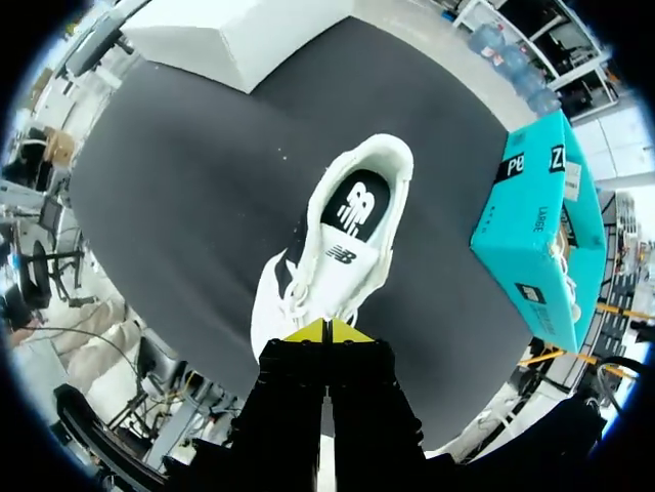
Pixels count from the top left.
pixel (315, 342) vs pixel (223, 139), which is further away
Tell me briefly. When pixel (315, 342) and pixel (223, 139) are compared by camera distance, the farther is pixel (223, 139).
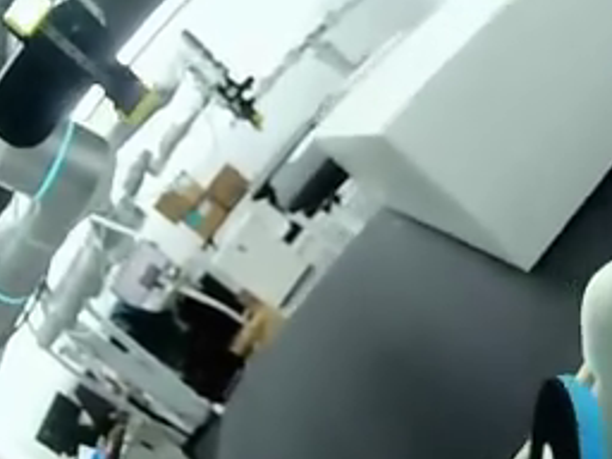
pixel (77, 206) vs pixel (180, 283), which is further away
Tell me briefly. When pixel (77, 206) and pixel (180, 283) are compared by camera distance, the farther is pixel (180, 283).
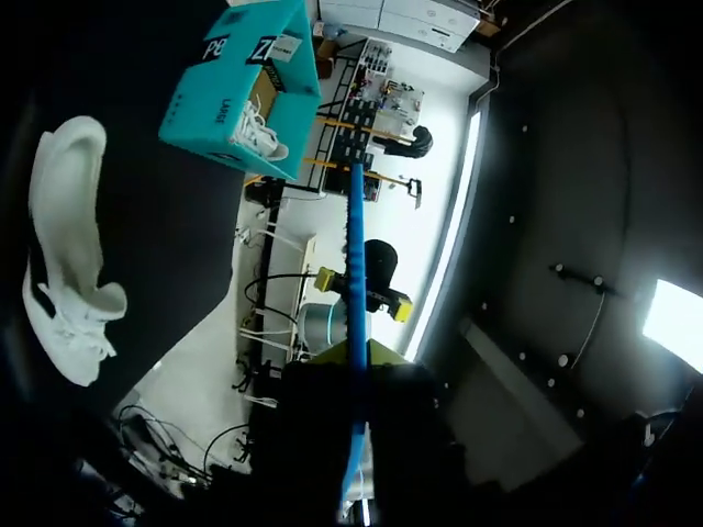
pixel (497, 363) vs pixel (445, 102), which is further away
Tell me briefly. When pixel (497, 363) and pixel (445, 102) are compared by camera distance, the farther is pixel (445, 102).
